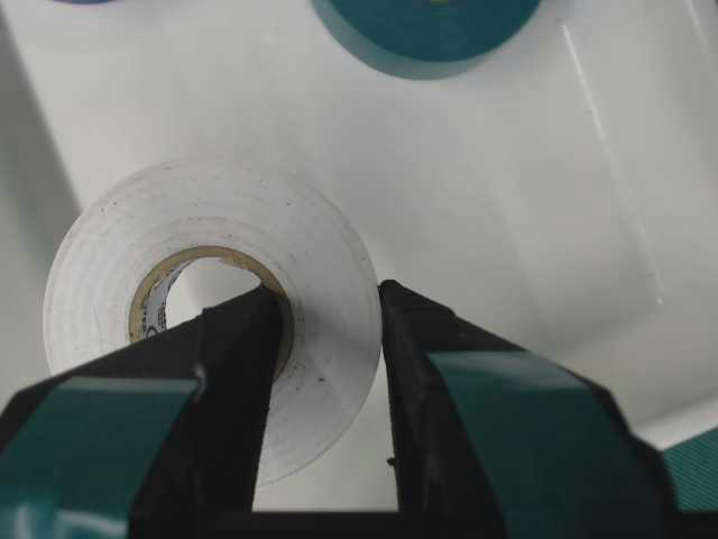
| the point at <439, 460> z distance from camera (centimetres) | 9.0 |
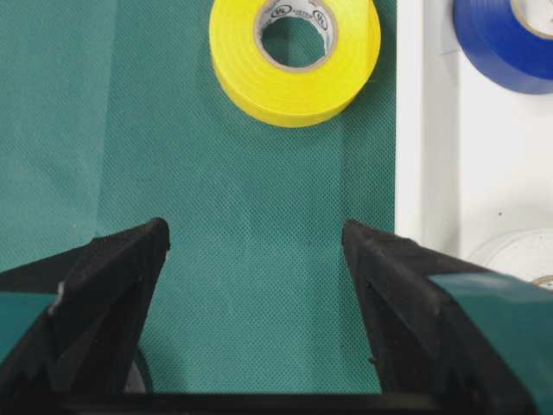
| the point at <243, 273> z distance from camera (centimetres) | 24.8 |
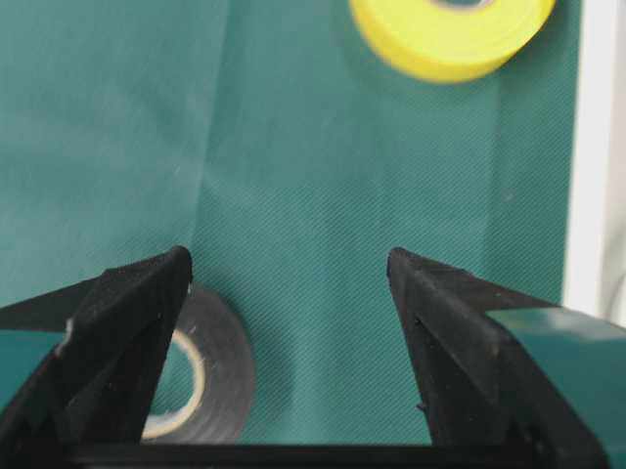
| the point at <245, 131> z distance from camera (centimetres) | 23.8 |
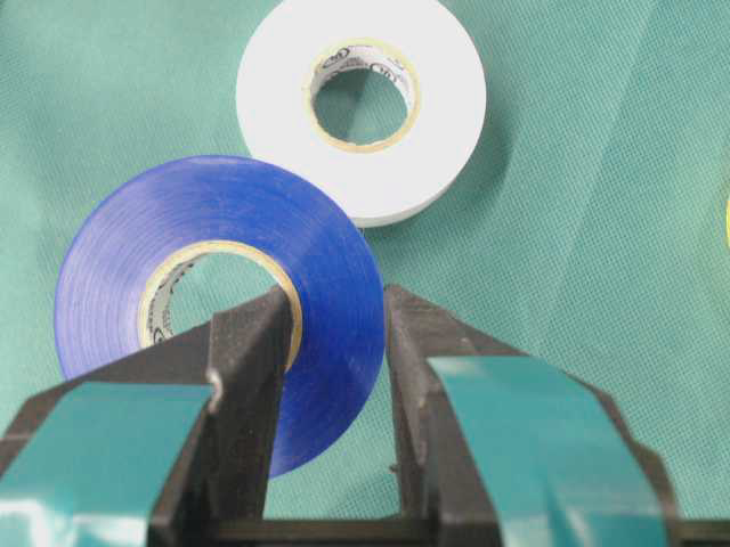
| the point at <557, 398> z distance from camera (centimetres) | 8.9 |
